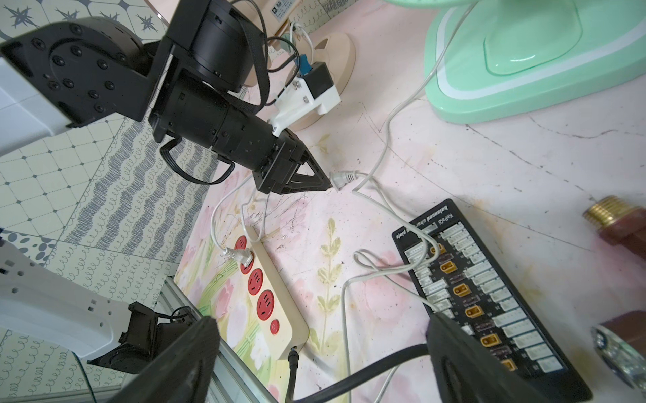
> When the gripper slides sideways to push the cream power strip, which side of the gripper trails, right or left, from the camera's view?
Right
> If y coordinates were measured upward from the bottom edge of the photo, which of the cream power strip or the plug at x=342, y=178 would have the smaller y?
The cream power strip
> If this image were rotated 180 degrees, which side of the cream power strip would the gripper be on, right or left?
Left
